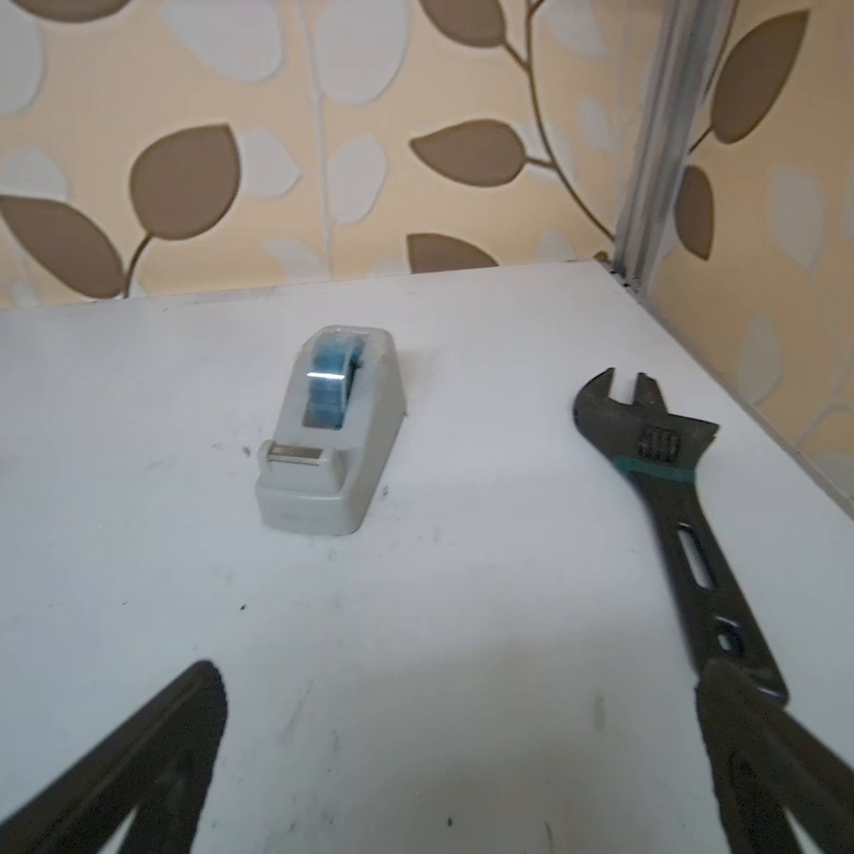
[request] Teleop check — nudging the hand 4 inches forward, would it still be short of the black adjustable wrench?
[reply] Yes.
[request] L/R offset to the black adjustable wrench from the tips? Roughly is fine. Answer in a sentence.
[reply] The off-center distance of the black adjustable wrench from the gripper centerline is 4 inches to the right.
